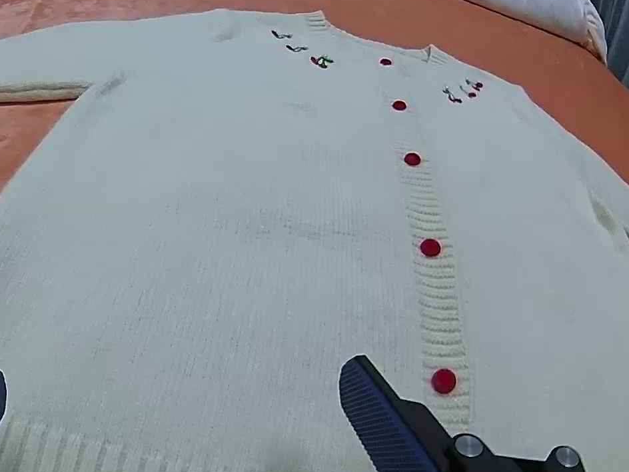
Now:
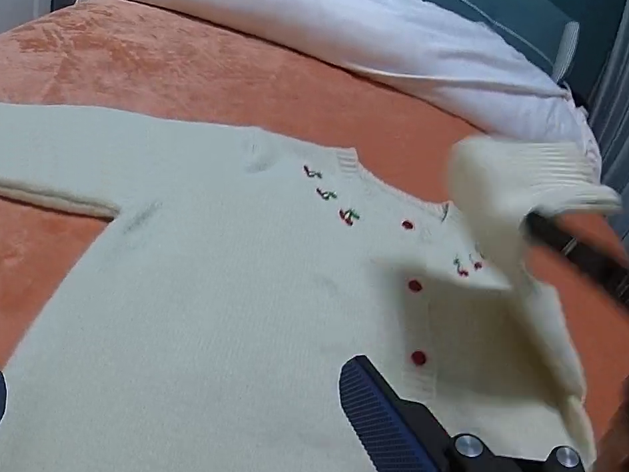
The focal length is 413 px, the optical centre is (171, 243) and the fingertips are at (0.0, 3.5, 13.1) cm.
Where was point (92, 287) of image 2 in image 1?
[69, 137]
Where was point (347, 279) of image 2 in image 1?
[324, 104]
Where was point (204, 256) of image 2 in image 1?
[173, 101]
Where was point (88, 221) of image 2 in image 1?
[68, 102]
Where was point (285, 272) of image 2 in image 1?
[257, 103]
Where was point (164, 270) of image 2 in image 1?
[136, 115]
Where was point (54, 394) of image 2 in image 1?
[35, 222]
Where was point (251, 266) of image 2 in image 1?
[221, 103]
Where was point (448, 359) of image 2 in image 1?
[447, 158]
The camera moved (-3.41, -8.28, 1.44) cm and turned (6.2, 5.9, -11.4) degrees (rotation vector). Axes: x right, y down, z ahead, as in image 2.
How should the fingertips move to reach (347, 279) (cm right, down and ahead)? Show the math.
Same point in image 1: (324, 104)
Lens distortion: too large to triangulate
Depth ≈ 30.4 cm
Right of the camera ≈ 13.9 cm
Down from the camera ≈ 2.8 cm
From the fingertips = (right, down, depth) − fingertips = (13.9, 2.8, 30.4) − (0.0, 3.5, 13.1) = (13.9, -0.7, 17.3) cm
Between the fingers? no
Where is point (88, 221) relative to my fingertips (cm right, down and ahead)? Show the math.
Same point in image 1: (68, 102)
Lens distortion: too large to triangulate
Depth ≈ 30.3 cm
Right of the camera = (x − centre x) × depth ÷ focal length = (88 − 171) × 30.3 ÷ 413 = -6.1 cm
Down from the camera = (y − centre y) × depth ÷ focal length = (221 − 243) × 30.3 ÷ 413 = -1.6 cm
From the fingertips = (right, down, depth) − fingertips = (-6.1, -1.6, 30.3) − (0.0, 3.5, 13.1) = (-6.1, -5.1, 17.2) cm
Between the fingers? no
